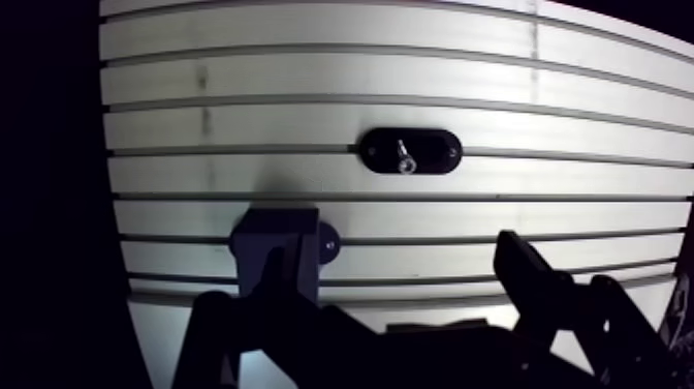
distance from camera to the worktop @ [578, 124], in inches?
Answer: 15.2
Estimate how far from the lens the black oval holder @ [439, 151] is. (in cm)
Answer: 38.2
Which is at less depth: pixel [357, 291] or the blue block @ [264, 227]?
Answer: blue block @ [264, 227]
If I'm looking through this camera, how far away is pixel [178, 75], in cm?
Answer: 37.0
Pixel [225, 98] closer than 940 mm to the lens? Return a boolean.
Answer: true
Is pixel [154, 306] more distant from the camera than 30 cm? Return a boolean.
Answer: true
